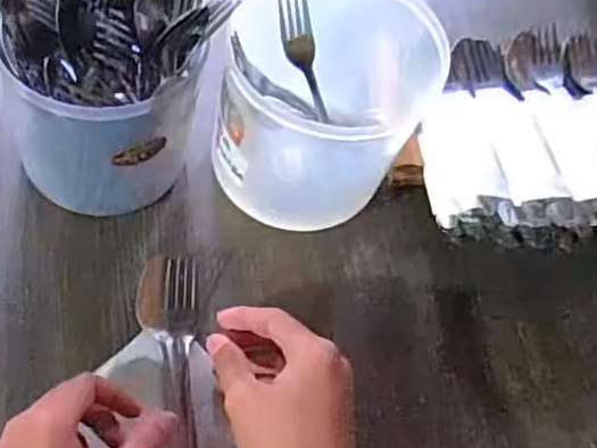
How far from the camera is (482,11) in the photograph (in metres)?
0.722

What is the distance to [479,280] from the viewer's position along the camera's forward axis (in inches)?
22.46

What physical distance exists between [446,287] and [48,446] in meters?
0.320

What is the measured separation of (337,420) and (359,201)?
0.669ft

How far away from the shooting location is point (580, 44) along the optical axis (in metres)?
0.647

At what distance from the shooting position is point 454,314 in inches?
21.95

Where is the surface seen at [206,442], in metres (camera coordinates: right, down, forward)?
(-0.062, 0.147, 0.471)

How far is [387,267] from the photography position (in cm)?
56.1

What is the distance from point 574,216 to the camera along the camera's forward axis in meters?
0.542

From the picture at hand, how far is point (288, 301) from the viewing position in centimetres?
53.4

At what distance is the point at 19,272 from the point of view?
0.499 m

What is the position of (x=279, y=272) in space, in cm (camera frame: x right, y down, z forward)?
(-1.7, 3.7, 54.4)

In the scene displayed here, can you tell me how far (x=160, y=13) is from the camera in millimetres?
457

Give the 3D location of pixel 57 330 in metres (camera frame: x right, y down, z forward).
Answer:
(-0.171, 0.076, 0.484)
